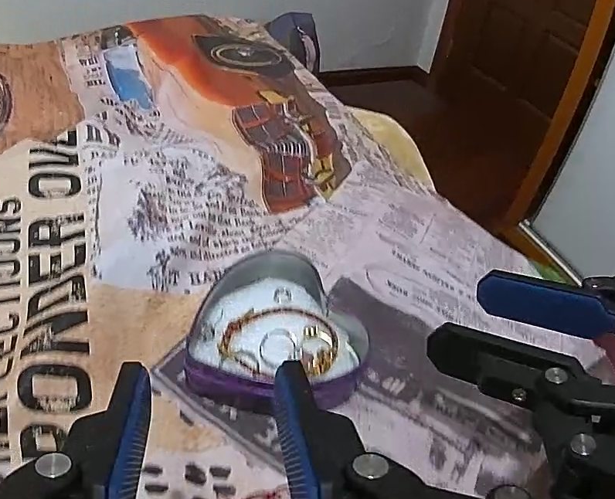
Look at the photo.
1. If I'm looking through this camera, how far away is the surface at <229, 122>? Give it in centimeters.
approximately 54.5 cm
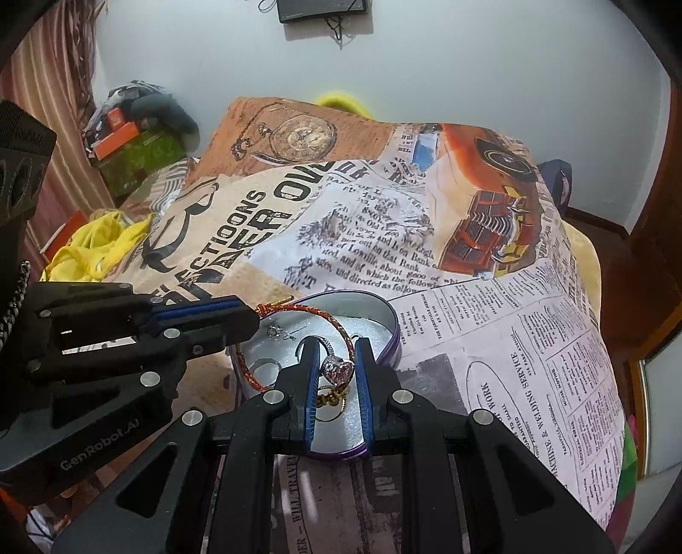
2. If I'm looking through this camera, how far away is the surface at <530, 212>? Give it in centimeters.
approximately 28.6 cm
